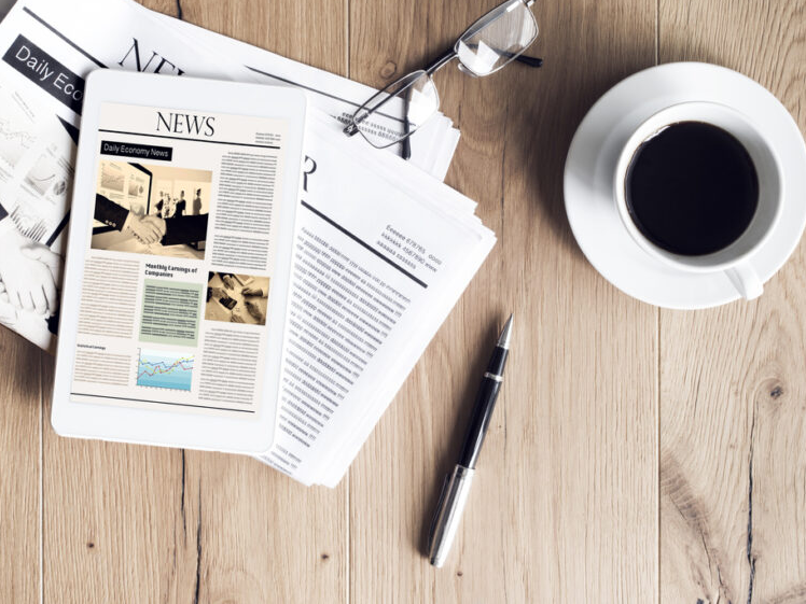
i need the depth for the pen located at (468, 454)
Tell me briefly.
Roughly 523 millimeters.

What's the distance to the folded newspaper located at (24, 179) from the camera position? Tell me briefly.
It's about 518 millimeters away.

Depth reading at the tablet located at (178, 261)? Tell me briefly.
I'd say 516 millimeters.

